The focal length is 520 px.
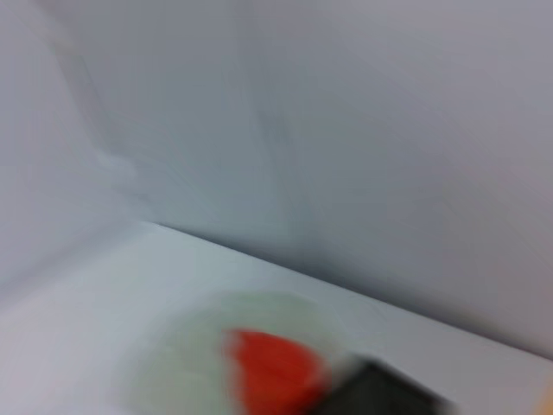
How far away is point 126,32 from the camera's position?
65.2 centimetres

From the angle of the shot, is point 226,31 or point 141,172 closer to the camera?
point 226,31

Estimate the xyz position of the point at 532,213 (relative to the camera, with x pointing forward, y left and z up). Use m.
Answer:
(0.440, -0.208, -0.004)

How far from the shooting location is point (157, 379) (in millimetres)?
542

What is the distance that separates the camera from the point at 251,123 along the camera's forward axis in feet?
1.988

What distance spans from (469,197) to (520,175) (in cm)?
5.1

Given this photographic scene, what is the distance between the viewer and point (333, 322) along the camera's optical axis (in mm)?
569

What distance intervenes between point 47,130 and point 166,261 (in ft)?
0.954

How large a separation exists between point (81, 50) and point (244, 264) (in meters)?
0.372

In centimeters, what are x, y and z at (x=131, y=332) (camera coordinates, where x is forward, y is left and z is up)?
(62.2, 17.8, -14.6)

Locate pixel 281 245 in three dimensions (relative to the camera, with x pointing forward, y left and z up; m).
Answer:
(0.690, 0.002, -0.049)

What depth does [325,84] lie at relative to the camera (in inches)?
19.95

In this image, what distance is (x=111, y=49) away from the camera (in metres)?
0.689

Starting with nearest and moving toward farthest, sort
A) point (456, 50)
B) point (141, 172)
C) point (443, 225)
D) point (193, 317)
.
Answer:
point (456, 50) → point (443, 225) → point (193, 317) → point (141, 172)

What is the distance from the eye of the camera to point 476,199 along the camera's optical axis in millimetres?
465

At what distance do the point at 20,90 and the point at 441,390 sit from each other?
0.701 meters

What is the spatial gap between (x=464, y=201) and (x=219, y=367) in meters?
0.292

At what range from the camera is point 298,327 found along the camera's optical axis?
573 millimetres

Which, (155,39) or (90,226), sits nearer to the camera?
(155,39)

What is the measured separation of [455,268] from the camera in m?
0.521

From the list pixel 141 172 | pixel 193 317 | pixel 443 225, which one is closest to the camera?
pixel 443 225

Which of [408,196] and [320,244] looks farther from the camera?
[320,244]

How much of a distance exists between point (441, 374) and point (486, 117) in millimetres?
234
